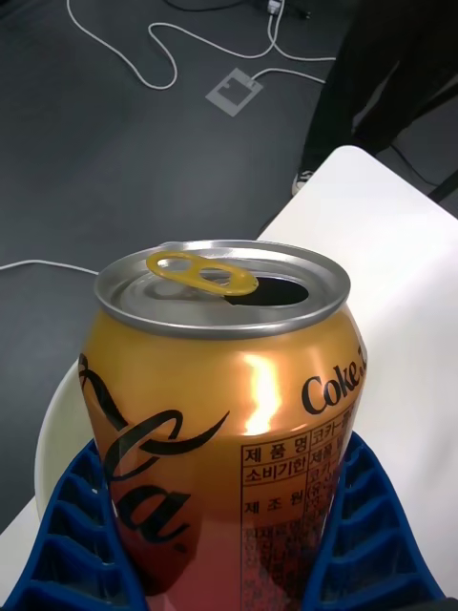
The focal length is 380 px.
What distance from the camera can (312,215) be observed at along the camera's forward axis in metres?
0.596

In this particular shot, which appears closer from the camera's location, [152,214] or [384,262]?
[384,262]

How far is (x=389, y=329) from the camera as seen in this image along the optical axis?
0.557 metres

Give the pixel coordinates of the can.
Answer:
(224, 401)

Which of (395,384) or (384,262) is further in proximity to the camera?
(384,262)

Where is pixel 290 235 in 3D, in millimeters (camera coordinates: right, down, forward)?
(97, -112, 578)

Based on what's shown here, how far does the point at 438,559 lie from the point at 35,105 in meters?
1.836

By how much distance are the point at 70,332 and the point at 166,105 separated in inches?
40.25

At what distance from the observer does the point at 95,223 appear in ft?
4.457

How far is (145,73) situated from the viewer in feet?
5.252

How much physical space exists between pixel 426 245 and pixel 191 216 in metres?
0.964

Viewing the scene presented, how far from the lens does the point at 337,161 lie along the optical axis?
0.634 meters

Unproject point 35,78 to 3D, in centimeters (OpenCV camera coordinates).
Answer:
(-78.6, -93.8, 152.2)

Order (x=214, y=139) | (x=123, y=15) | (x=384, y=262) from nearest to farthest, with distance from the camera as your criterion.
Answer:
1. (x=384, y=262)
2. (x=214, y=139)
3. (x=123, y=15)

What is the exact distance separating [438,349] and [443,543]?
0.257m

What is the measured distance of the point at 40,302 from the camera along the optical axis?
1247mm

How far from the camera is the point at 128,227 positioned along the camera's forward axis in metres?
1.371

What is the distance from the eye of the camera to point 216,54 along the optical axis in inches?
66.06
